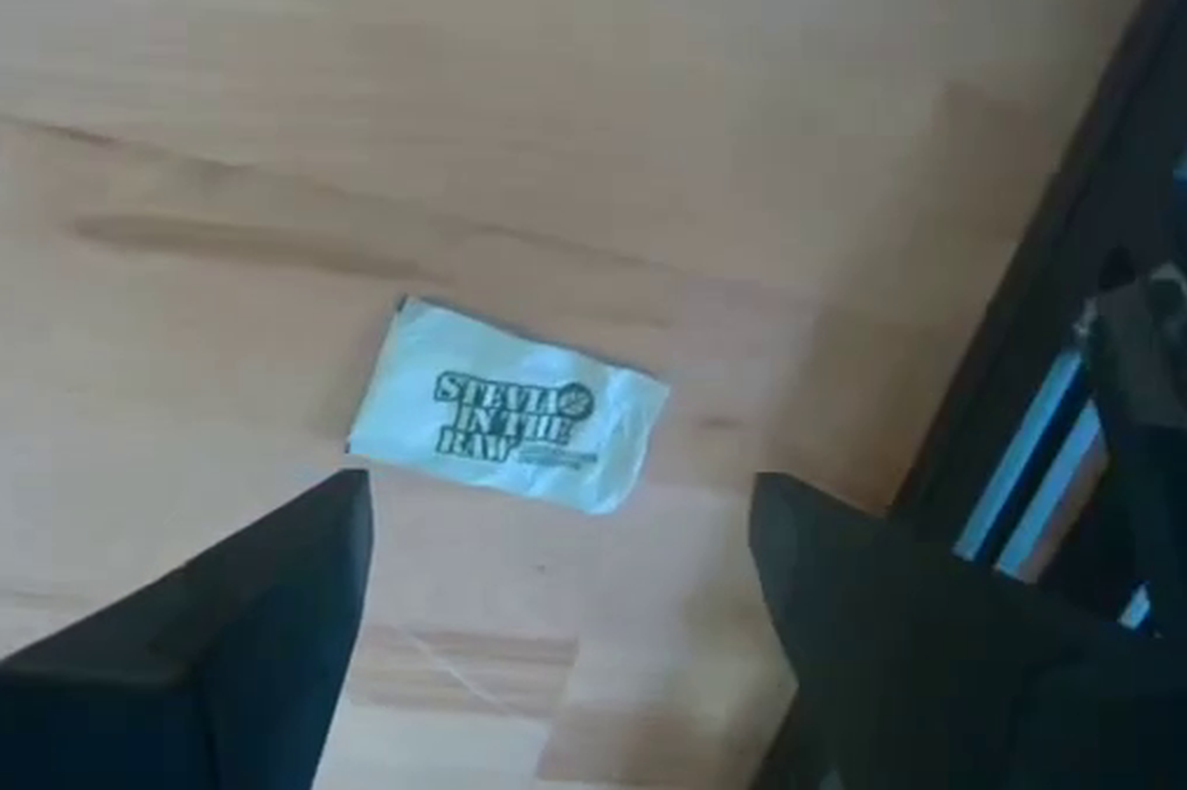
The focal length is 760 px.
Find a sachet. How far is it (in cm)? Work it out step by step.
Pixel: (505, 438)
Endpoints: (373, 371), (643, 461)
Span in the image = sqrt((643 - 373)^2 + (461 - 371)^2) = 285 px
True span ≈ 5.8 cm
Depth = focal length * true span / span in the image = 760 * 5.8 / 285 = 15.5 cm
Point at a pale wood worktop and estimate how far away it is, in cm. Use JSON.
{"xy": [106, 162], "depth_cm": 12.1}
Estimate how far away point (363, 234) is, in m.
0.13
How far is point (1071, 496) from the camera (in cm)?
15.3
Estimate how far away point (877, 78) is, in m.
0.13
